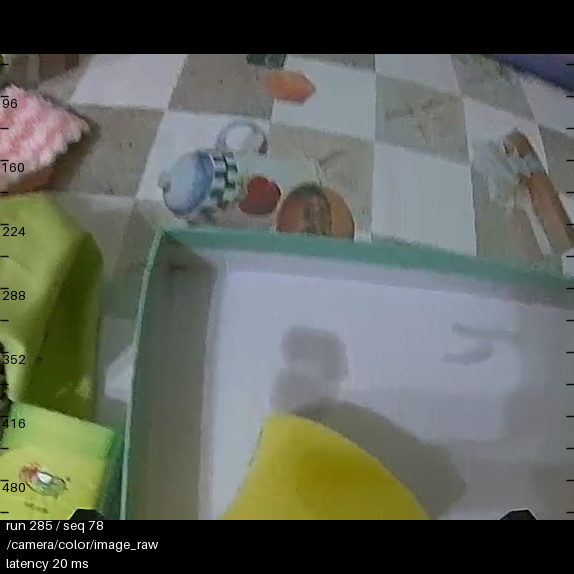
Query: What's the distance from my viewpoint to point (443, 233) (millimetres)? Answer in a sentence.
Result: The distance between the lens and point (443, 233) is 277 millimeters.
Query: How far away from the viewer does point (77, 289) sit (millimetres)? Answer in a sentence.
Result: Relative to the camera, point (77, 289) sits at a depth of 219 millimeters.
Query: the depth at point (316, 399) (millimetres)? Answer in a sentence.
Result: As far as I can tell, point (316, 399) is 220 millimeters from the camera.
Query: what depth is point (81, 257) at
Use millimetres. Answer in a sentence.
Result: The distance from the camera to point (81, 257) is 216 millimeters.
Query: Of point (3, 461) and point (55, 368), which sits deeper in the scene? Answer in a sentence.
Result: As for point (3, 461) and point (55, 368), the farther away is point (55, 368).
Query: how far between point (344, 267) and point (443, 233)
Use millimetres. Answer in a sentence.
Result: The 3D distance between point (344, 267) and point (443, 233) comes to 73 millimeters.
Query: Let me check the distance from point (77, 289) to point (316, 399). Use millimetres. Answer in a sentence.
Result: The straight-line distance between point (77, 289) and point (316, 399) is 117 millimeters.
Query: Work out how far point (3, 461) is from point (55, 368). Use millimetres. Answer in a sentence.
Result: The estimated distance from point (55, 368) to point (3, 461) is 47 millimeters.
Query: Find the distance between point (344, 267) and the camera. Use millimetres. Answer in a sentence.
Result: In this image, the depth of point (344, 267) is roughly 241 millimeters.
